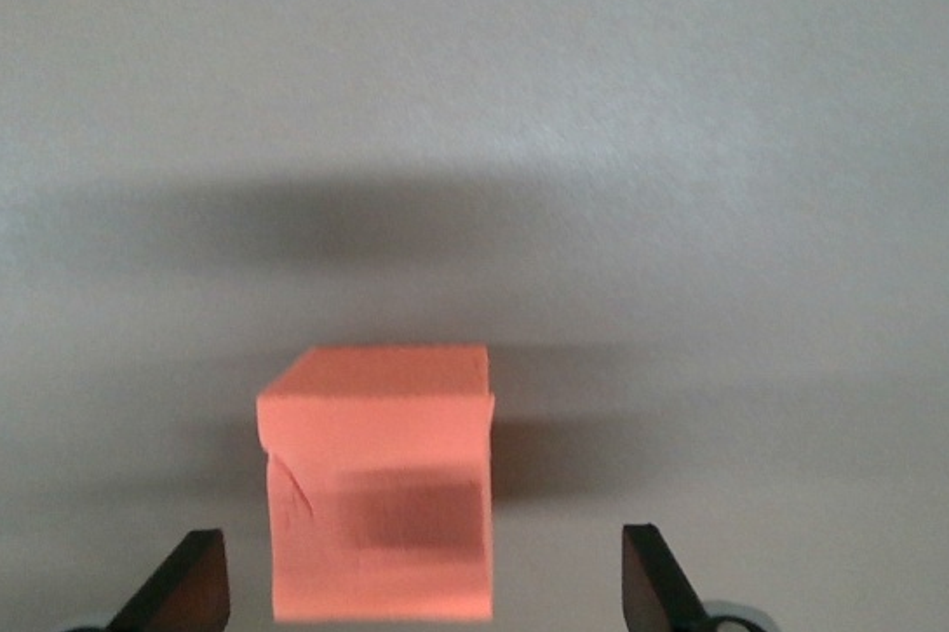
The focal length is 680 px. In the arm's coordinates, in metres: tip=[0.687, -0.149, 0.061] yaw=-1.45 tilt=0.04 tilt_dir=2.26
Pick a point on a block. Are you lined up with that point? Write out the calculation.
Block: pixel (375, 432)
Where the gripper would land: (431, 517)
Offset right in the picture ≈ -0.014 m
Offset up in the picture ≈ 0.024 m
Picture right, in the arm's axes = (cos(yaw), sin(yaw)) = (cos(-1.45), sin(-1.45)) = (0.121, -0.993)
Picture up, in the arm's axes = (-sin(yaw), cos(yaw)) = (0.993, 0.121)
Move = offset right × picture right + offset up × picture up = -0.014 × (0.121, -0.993) + 0.024 × (0.993, 0.121) = (0.022, 0.017) m
Target = tip + move = (0.687, -0.149) + (0.022, 0.017) = (0.709, -0.132) m
Length of the move = √(0.022² + 0.017²) = 0.028 m
Lined up (within 0.02 m)? 0.028 ≥ 0.02, so no
